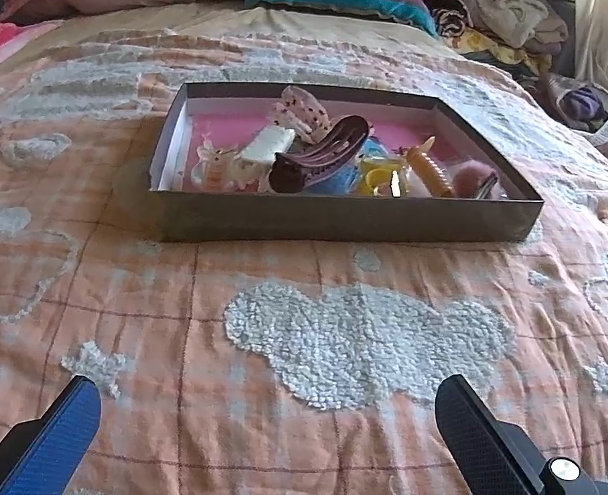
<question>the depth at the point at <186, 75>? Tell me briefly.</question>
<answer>The camera sees the point at <186, 75> at a depth of 507 millimeters.</answer>
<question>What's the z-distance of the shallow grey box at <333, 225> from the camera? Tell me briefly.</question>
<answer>The shallow grey box at <333, 225> has a depth from the camera of 279 millimeters.</answer>
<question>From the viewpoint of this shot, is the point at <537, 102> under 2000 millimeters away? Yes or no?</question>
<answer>Yes</answer>
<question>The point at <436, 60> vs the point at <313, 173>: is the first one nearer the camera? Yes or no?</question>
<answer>No</answer>
